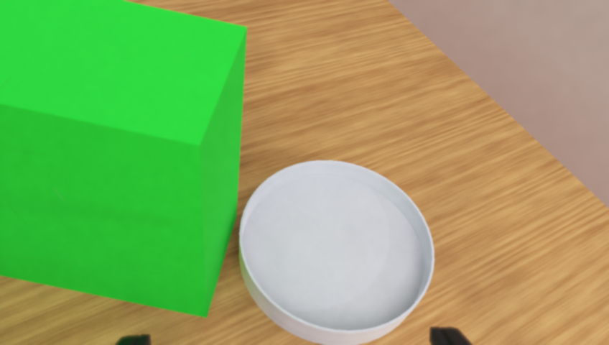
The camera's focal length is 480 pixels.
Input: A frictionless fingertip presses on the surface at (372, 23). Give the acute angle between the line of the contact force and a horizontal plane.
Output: 90°
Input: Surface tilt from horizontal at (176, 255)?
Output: 90°
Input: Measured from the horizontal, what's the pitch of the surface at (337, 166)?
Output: 88°
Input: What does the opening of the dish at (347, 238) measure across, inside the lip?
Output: 11 cm
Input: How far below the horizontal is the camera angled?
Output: 50°
